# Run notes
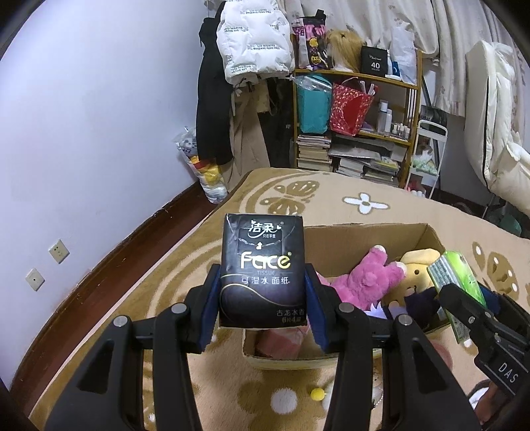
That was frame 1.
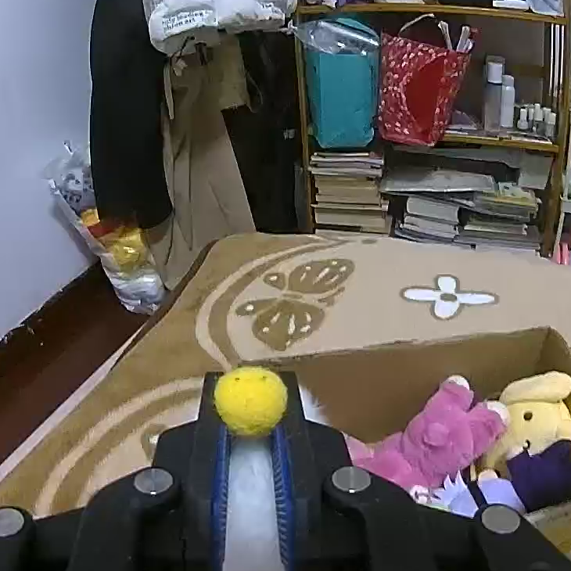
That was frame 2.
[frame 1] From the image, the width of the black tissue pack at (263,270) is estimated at 5 centimeters.
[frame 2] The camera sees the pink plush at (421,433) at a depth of 30 centimeters.
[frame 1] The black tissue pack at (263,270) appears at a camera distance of 10 centimeters.
